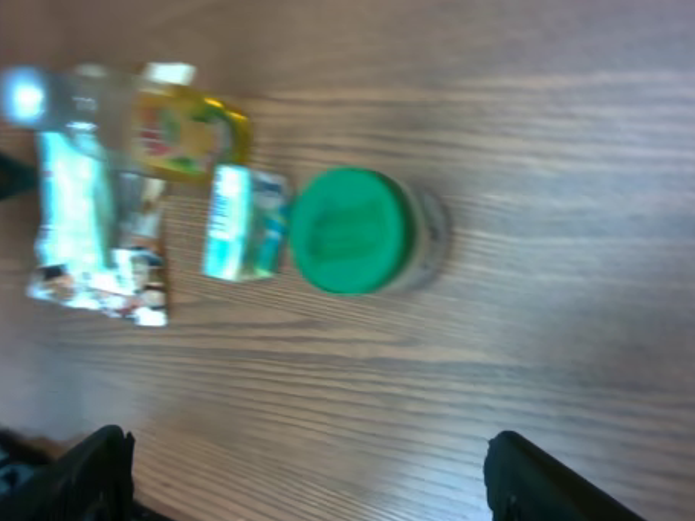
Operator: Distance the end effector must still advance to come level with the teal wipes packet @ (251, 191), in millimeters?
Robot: 246mm
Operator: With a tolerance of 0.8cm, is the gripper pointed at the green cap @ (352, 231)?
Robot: no
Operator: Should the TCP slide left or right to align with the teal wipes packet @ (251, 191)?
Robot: left
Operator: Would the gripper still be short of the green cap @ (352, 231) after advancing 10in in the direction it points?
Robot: no
